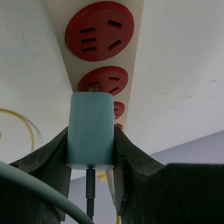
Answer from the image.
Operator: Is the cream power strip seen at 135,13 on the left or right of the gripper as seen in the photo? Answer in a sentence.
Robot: To grasp the cream power strip seen at 135,13, the jaws have to slide right.
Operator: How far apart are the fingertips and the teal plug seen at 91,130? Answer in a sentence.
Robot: The distance from the fingertips to the teal plug seen at 91,130 is 0.037 m.
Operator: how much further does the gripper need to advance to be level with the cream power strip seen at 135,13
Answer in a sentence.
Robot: The cream power strip seen at 135,13 lies ahead of the gripper tips, along the gripper axis, by 0.005 m.
